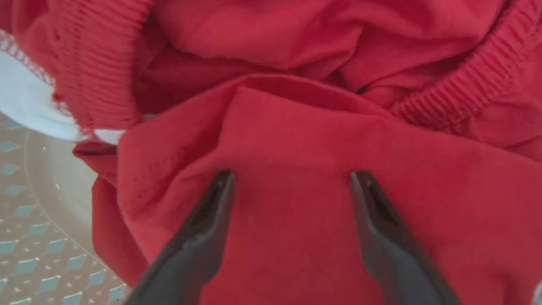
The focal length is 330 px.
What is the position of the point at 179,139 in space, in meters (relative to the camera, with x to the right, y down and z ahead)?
(-0.027, -0.004, 0.098)

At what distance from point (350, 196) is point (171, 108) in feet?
0.191

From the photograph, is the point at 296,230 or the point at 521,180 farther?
the point at 296,230

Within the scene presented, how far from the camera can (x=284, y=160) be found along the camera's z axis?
0.313 ft

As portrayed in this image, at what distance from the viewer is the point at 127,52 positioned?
0.263 ft

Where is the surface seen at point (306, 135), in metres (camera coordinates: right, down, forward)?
(0.011, -0.005, 0.095)

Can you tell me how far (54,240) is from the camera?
16.0 cm

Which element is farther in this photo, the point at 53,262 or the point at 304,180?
the point at 53,262

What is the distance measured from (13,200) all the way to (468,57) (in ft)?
0.632

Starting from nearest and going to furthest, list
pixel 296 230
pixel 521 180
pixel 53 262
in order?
pixel 521 180 < pixel 296 230 < pixel 53 262

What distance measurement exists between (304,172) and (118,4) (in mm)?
63

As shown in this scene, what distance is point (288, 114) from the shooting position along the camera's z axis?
95 millimetres

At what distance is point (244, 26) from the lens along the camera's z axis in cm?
8.8

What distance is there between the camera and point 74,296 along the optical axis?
0.483 feet

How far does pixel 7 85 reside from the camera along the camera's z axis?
100 millimetres

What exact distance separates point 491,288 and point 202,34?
98 mm

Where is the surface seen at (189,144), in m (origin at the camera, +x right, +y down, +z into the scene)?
(-0.024, -0.002, 0.100)

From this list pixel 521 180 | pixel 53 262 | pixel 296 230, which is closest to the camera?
pixel 521 180

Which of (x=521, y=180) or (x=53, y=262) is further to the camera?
(x=53, y=262)

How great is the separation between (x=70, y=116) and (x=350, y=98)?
0.080m

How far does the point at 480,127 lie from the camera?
92 millimetres

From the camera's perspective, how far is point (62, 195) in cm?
16.8
